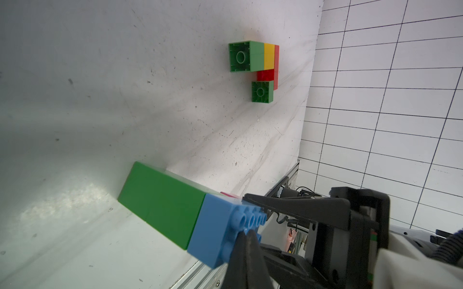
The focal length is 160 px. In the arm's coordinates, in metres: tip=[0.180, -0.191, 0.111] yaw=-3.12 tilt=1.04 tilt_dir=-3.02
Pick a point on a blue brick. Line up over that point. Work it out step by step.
Blue brick: pixel (215, 233)
Where the gripper would land: (143, 184)
Gap right in the image ≈ -0.011 m (measured parallel to the ground, though from here the point appears right of the landing spot)
Gap up in the image ≈ 0.008 m (measured parallel to the ground, though from here the point appears below the landing spot)
Image right, in the arm's axes = (cos(yaw), sin(yaw)) = (cos(-3.12), sin(-3.12)) = (-1.000, -0.022)
Image up, in the arm's axes = (-sin(yaw), cos(yaw)) = (0.022, -1.000)
Move = gap right * image right + gap up * image up = -0.011 * (-1.000, -0.022) + 0.008 * (0.022, -1.000) = (0.011, -0.008) m
New position = tip + move = (0.180, -0.191) + (0.011, -0.008) = (0.191, -0.199) m
Length of the move = sqrt(0.011^2 + (-0.008)^2) = 0.014 m
Lined up before the move (within 0.02 m)? 0.014 < 0.02, so yes
